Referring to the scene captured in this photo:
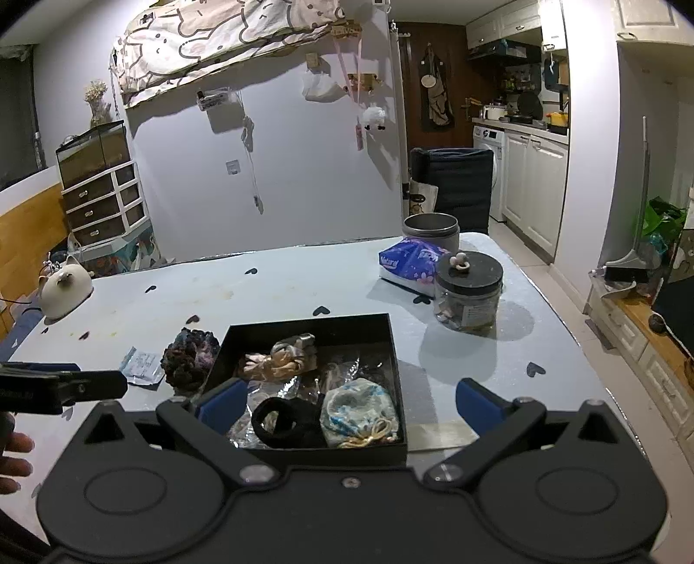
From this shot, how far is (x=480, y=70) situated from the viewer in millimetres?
2510

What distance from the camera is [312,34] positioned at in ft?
2.81

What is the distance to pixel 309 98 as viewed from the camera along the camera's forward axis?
1.03 m

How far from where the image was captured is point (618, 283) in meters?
1.22

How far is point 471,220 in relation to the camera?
4.522 ft

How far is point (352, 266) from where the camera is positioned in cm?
62.2

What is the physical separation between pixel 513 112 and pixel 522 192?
887 mm

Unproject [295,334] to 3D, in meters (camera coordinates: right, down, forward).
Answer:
(-0.071, 0.040, 0.388)

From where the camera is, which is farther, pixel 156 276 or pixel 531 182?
pixel 531 182

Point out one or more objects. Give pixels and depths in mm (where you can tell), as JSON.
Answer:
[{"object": "tissue pack", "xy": [410, 260], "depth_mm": 515}, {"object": "light printed pouch", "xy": [357, 410], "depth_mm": 270}, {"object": "cream cat-shaped lamp", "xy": [65, 286]}, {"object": "black box", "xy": [347, 333], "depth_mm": 389}, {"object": "dark knitted scrunchie", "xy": [188, 357], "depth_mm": 381}, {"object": "dark-lidded glass jar", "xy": [469, 290]}]

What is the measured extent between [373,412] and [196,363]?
0.26 m

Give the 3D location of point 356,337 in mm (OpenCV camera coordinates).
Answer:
(3, 43, 390)

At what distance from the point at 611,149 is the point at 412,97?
7.318 feet

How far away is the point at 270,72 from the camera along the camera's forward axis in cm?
96.0

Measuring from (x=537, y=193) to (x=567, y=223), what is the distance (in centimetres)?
43.2

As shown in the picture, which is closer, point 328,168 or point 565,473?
point 565,473

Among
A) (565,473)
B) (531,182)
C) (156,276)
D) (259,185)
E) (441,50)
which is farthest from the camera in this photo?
(441,50)

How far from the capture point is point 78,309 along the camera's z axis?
1.987ft
